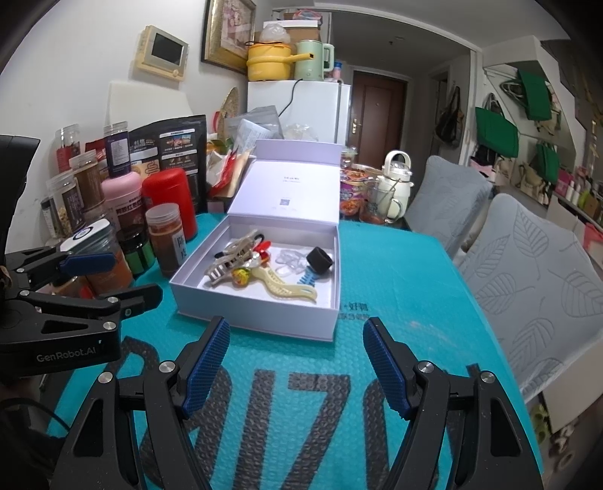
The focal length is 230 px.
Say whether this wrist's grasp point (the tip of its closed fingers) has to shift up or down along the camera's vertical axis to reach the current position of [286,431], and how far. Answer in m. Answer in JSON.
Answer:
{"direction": "down", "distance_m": 0.135}

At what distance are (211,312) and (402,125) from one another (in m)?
3.969

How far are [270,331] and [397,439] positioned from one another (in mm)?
204

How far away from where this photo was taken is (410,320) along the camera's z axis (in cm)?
30.8

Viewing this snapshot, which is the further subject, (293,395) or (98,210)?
(98,210)

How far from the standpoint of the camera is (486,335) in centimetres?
26.5

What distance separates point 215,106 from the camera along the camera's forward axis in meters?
0.807

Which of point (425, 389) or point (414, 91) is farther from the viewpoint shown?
point (414, 91)

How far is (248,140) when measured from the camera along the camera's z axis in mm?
627

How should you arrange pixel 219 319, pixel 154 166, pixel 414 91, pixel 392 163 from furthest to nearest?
1. pixel 414 91
2. pixel 392 163
3. pixel 154 166
4. pixel 219 319

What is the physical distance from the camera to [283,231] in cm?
45.2

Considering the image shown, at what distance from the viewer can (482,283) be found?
16.38 inches

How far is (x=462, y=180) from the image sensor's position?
26.44 inches

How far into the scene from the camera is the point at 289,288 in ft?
1.105

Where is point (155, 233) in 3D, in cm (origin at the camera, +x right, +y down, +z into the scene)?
(-21.9, -3.7, 31.4)

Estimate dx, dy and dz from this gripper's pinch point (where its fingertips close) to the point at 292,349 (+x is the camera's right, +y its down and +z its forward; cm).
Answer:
(-0.5, 7.6, 13.8)

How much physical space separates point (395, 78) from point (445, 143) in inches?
79.00

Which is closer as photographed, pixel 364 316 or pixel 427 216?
pixel 364 316

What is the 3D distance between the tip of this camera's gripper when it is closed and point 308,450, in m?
0.152

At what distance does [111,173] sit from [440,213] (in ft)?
3.278

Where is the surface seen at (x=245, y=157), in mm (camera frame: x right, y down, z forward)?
(-130, -259, 554)

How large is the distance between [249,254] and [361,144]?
3832 mm

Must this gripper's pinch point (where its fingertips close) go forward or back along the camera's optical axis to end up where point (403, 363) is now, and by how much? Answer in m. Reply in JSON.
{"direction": "back", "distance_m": 0.052}

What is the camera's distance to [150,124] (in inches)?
15.37

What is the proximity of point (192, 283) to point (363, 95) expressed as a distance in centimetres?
398.8

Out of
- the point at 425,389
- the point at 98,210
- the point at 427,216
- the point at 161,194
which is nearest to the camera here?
the point at 425,389

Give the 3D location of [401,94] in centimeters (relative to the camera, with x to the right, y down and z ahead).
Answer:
(171.7, -266.7, 281.8)
